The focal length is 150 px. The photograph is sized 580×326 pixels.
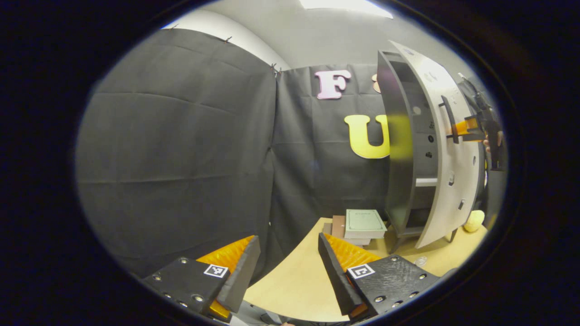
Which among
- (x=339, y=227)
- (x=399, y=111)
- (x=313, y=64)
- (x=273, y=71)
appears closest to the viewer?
(x=399, y=111)

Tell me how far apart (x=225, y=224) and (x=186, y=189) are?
0.303m

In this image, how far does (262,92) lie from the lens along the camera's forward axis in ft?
3.165

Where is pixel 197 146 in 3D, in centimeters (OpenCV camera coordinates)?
(-41.0, -8.8, 55.2)

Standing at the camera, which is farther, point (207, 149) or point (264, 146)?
point (264, 146)

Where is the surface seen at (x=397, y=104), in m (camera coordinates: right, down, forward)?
(0.436, -0.272, 0.414)

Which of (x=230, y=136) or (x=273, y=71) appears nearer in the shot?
(x=230, y=136)

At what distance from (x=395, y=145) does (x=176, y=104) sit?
99.4 cm

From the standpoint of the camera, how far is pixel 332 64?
3.116ft

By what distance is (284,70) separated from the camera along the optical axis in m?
1.107

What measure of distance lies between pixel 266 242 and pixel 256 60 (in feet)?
5.343

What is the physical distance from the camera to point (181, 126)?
0.470 meters

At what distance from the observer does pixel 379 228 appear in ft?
1.514

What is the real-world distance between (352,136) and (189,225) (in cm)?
105.9

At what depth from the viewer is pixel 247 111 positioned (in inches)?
32.79

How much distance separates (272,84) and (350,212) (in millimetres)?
1235

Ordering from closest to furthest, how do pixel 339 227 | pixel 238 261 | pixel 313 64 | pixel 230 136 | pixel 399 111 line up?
pixel 238 261
pixel 399 111
pixel 339 227
pixel 230 136
pixel 313 64

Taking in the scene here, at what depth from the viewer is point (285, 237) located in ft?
3.369

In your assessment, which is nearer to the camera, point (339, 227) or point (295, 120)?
point (339, 227)

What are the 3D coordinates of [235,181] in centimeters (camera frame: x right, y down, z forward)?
(-29.2, 10.5, 74.1)

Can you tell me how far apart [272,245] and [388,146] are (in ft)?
3.857

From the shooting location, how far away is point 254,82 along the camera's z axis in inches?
34.77

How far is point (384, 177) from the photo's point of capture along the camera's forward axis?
740 millimetres
